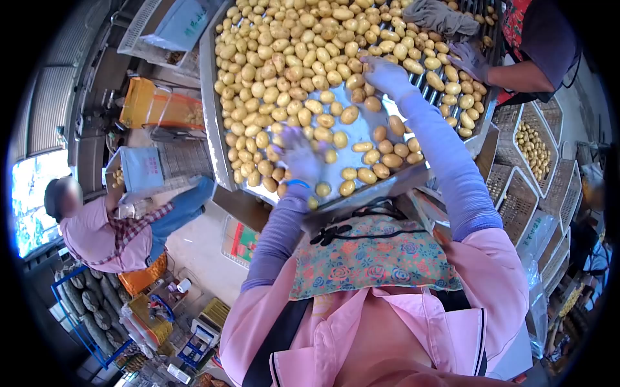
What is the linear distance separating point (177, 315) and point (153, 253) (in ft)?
7.09

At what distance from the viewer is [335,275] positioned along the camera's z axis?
243mm

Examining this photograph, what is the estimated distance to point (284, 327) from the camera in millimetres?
194

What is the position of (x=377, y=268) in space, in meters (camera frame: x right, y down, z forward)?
(0.074, 0.092, 0.223)

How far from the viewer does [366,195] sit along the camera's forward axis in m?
0.51

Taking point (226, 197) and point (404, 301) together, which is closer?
point (404, 301)

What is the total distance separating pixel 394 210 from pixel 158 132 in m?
1.16

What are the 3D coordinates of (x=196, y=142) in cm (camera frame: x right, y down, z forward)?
(-96.3, -40.7, 133.5)

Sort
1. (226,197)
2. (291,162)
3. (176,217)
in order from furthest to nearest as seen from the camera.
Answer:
1. (176,217)
2. (226,197)
3. (291,162)

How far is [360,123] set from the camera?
20.40 inches

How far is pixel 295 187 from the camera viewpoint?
0.47 m

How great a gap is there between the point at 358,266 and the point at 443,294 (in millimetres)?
118

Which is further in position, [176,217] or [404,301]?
[176,217]

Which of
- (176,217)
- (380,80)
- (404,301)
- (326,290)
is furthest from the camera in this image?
(176,217)

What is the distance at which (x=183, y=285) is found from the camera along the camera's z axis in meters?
1.80

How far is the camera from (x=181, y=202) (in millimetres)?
1144

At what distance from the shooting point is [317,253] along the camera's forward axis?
305 millimetres

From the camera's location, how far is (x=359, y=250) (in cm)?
27.2

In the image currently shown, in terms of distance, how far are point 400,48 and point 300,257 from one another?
22.60 inches

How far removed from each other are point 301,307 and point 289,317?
0.02 metres

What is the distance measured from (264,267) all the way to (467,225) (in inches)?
14.03

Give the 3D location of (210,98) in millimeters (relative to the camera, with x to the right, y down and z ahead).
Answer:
(-338, -303, 512)

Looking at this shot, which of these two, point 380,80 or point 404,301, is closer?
point 404,301
